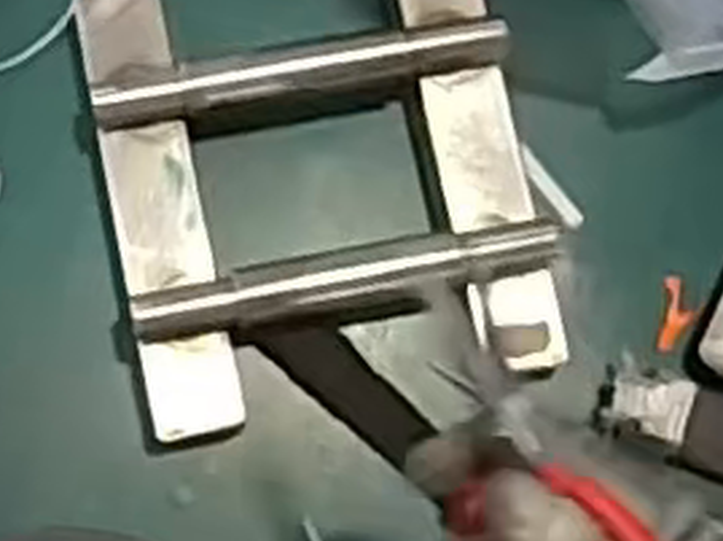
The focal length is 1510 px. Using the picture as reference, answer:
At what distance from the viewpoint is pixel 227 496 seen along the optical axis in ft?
2.105

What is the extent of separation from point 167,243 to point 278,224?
0.072 meters

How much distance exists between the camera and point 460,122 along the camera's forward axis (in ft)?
2.172

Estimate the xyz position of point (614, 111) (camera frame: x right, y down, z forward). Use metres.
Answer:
(0.114, -0.072, 0.701)

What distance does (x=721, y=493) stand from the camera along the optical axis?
66.1 centimetres

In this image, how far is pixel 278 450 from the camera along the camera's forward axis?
64.2cm

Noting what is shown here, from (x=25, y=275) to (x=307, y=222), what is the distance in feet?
0.426

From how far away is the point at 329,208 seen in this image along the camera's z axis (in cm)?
68.7

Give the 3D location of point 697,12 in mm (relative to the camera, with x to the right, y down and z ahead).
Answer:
(140, -109, 651)

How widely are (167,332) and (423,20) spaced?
0.176 metres

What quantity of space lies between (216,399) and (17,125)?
5.75 inches

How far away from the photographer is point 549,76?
70.1 cm

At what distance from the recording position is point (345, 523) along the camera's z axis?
2.091 ft

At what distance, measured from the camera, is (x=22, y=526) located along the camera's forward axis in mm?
629

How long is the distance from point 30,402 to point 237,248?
0.114 m

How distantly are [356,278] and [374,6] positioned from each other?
0.484ft

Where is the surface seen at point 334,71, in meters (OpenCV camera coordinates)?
(-0.011, -0.084, 0.635)

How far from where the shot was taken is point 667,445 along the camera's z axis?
640 mm
